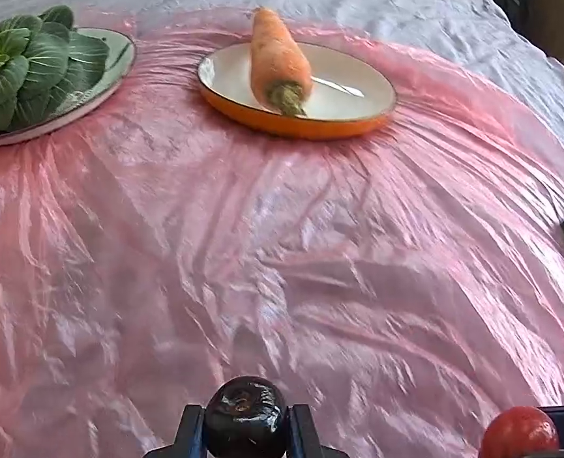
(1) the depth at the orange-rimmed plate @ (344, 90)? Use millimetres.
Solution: about 355 millimetres
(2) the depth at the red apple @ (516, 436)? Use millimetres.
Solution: about 109 millimetres
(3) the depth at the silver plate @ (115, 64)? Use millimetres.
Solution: about 316 millimetres
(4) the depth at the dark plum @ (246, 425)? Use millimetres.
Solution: about 96 millimetres
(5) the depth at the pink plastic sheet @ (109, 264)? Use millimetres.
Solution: about 191 millimetres
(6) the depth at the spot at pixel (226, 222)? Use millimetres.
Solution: about 223 millimetres
